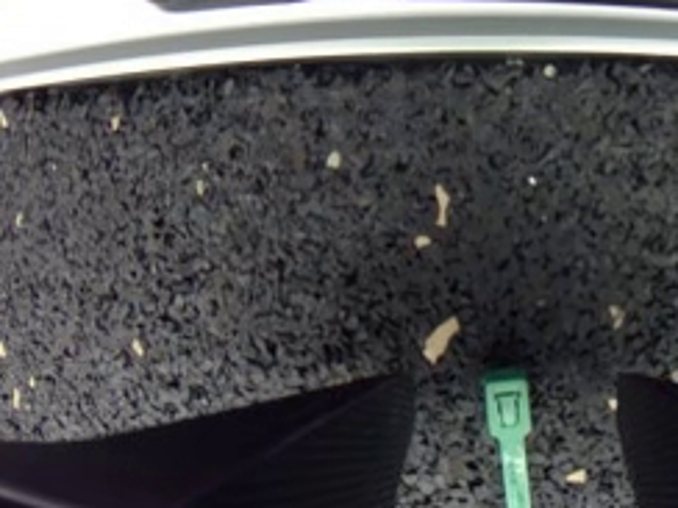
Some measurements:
- pixel <551, 181> further from lens than pixel <43, 123>
- no
- Relative to the camera, is pixel <162, 390> nearer than pixel <459, 120>?
- no
- Is it pixel <34, 384> or pixel <634, 34> that's closer to the camera?
- Of pixel <34, 384> and pixel <634, 34>, the lower depth value goes to pixel <634, 34>.
